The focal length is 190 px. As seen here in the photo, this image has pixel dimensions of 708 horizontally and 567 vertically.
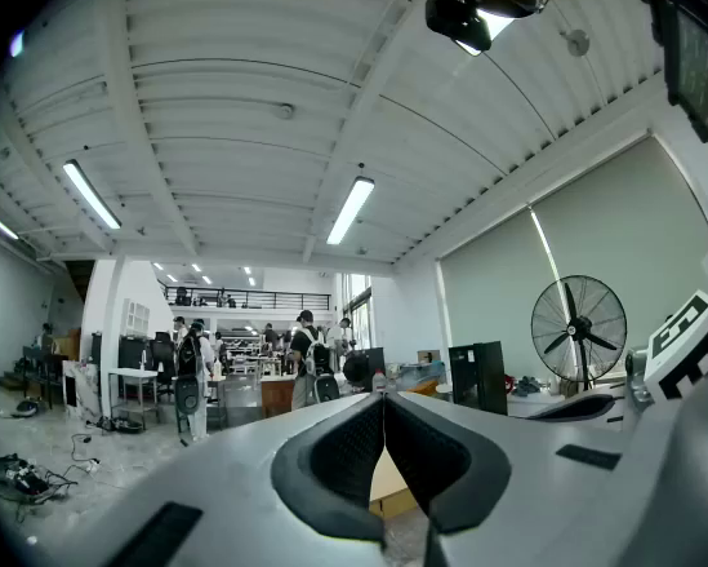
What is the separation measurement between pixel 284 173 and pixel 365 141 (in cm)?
86.3

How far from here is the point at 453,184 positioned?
1942mm

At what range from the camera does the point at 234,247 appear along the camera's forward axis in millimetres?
3019

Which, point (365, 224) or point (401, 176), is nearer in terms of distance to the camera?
point (401, 176)

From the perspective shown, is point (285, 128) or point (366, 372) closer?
point (285, 128)

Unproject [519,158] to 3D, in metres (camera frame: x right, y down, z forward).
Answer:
(1.689, -1.378, 1.439)

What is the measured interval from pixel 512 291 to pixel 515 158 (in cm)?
154.4

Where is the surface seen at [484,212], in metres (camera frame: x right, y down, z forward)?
(1.624, -0.934, 2.081)

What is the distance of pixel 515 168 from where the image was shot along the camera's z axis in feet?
5.172

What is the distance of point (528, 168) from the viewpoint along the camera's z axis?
4.777 feet

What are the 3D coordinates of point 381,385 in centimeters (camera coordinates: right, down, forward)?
(43.0, 172.2, 299.9)

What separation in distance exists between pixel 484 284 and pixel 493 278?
16.3cm

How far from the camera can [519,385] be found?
1504 mm

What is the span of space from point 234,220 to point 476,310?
3.564 m

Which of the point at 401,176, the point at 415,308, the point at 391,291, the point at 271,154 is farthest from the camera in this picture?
the point at 391,291

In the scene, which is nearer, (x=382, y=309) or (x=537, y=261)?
(x=537, y=261)

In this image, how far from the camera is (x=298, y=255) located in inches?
132.80

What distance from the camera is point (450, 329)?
9.114 ft

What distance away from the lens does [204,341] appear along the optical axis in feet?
6.342

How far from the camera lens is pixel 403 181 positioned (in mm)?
1959

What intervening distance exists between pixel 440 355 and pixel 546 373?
58.82 inches

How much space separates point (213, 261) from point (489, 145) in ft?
12.987

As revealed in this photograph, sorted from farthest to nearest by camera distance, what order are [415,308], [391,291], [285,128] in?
[391,291] > [415,308] > [285,128]
